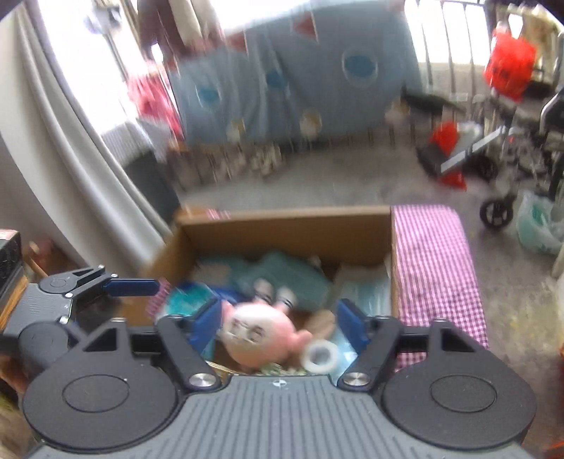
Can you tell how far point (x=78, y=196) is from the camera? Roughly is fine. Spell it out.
ninety-one centimetres
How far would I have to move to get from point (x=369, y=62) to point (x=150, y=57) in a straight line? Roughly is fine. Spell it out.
one hundred sixty-eight centimetres
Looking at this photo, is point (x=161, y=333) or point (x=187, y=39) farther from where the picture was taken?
point (x=187, y=39)
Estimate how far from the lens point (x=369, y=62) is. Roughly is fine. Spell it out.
one hundred thirteen centimetres
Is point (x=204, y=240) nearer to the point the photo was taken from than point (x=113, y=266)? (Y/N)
Y
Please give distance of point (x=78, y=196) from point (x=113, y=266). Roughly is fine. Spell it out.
thirty-nine centimetres
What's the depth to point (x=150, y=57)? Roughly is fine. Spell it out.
one hundred fifty-six centimetres
